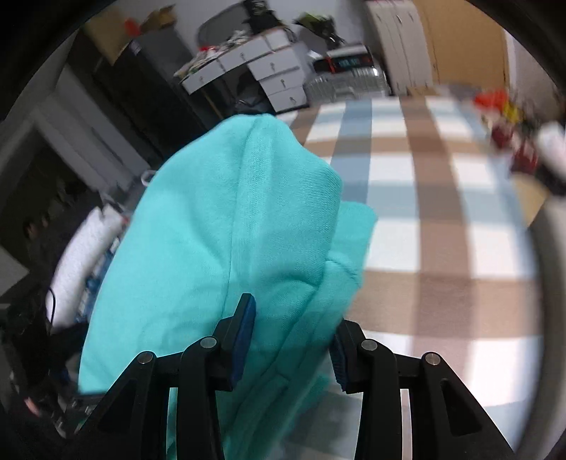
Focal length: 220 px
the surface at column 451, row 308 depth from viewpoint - 14.7 cm
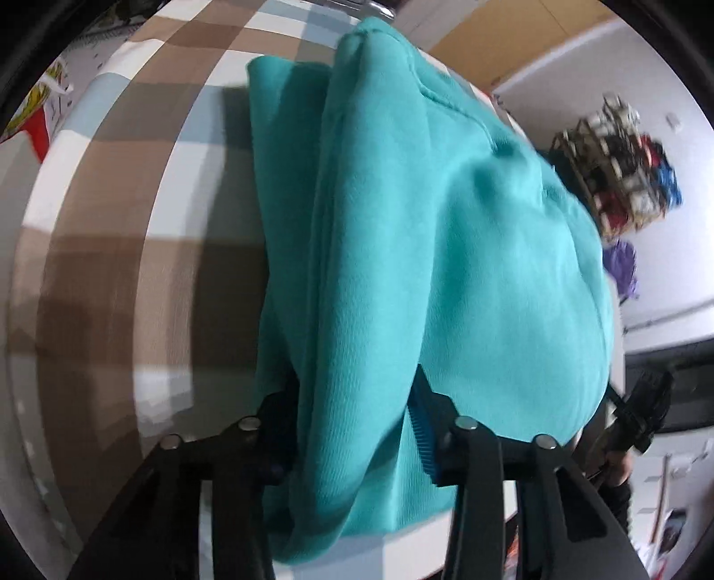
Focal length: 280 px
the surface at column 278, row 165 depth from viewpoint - 10.2 cm
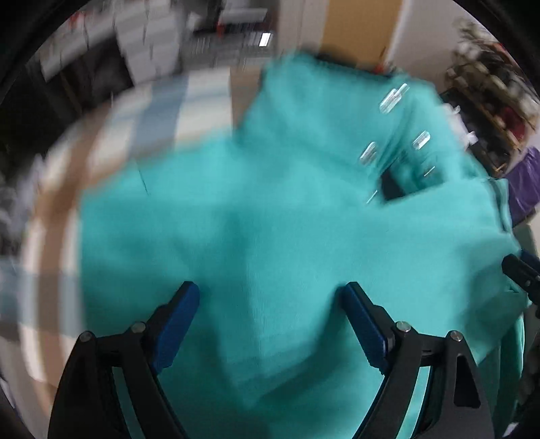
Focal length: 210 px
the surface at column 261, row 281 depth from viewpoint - 10.5 cm
